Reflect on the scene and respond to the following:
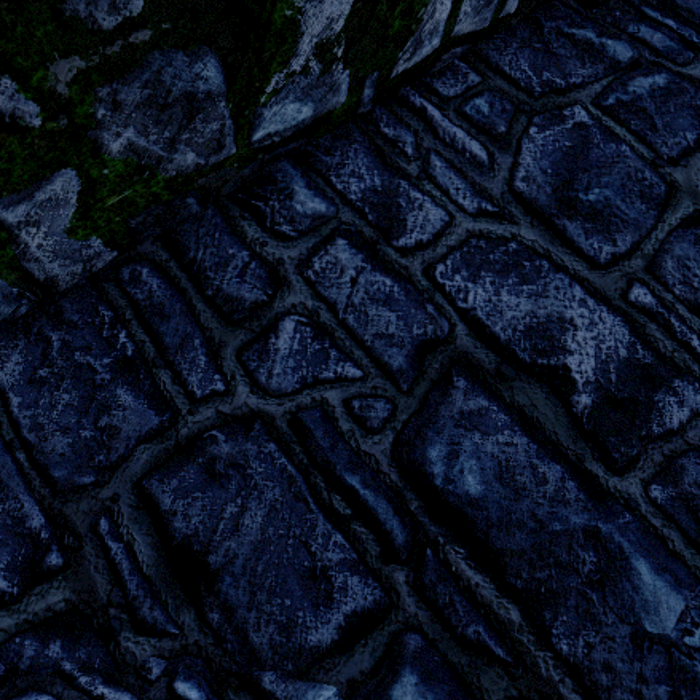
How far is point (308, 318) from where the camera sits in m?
2.12

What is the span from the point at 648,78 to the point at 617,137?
51 centimetres

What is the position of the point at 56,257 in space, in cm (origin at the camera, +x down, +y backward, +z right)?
(-36, -184, -114)

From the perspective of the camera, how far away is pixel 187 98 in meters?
1.67

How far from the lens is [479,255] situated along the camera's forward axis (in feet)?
7.63

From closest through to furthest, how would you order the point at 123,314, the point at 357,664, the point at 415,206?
the point at 357,664
the point at 123,314
the point at 415,206

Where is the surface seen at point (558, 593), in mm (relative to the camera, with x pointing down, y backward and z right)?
(802, -1891, 680)

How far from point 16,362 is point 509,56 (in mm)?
2920

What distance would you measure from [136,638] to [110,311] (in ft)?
3.85

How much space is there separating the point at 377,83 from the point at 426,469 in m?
1.81

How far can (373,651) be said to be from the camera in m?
1.75

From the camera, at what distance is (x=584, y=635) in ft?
6.10

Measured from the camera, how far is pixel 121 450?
1839 mm

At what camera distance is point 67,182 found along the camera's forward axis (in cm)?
160

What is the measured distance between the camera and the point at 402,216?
7.72 feet

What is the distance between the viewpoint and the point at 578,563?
1.93 meters

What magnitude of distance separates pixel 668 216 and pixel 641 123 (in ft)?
1.90

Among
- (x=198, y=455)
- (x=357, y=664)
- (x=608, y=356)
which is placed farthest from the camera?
(x=608, y=356)

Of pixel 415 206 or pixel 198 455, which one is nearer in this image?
pixel 198 455

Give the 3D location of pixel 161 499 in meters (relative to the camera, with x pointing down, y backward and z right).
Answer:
(0.53, -1.80, -0.68)

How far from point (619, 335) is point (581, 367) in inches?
9.5

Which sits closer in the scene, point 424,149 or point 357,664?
point 357,664
